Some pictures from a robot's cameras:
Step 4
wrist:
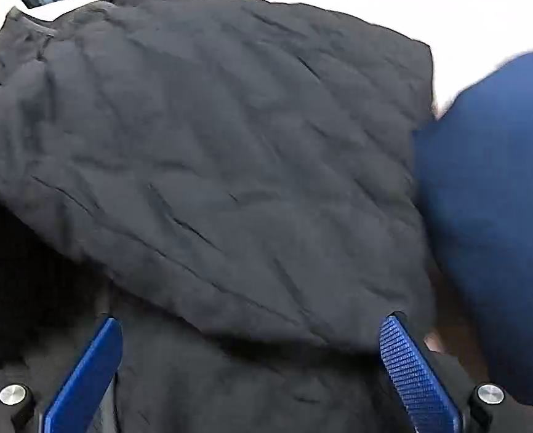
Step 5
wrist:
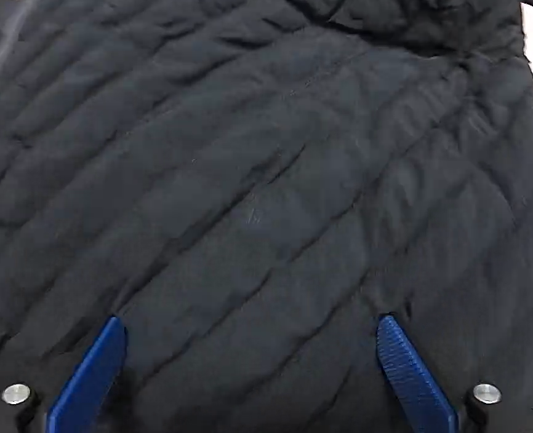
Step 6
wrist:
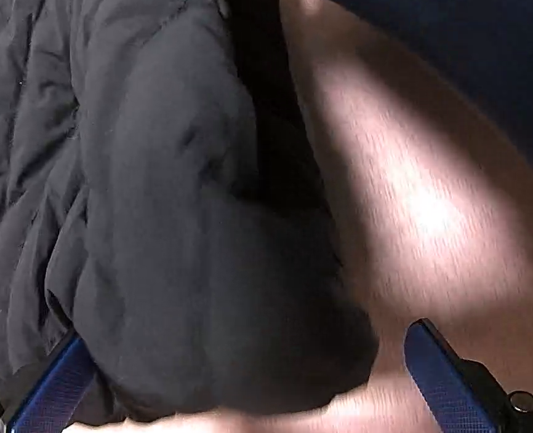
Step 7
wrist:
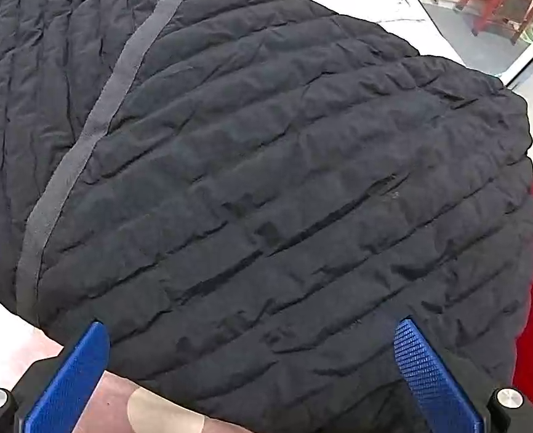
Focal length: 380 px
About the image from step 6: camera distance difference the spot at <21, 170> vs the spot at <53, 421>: 6.4 centimeters
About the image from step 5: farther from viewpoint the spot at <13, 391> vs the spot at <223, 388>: The spot at <223, 388>
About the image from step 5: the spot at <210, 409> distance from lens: 10.9 centimeters
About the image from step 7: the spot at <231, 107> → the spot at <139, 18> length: 7.4 centimeters
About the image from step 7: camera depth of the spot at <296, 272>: 14.9 centimeters
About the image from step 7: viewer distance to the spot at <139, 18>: 16.5 centimeters
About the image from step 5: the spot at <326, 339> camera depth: 11.7 centimeters
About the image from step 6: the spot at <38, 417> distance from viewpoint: 6.6 centimeters
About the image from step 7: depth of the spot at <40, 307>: 13.3 centimeters
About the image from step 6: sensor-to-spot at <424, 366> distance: 9.1 centimeters
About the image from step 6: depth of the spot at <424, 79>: 11.4 centimeters
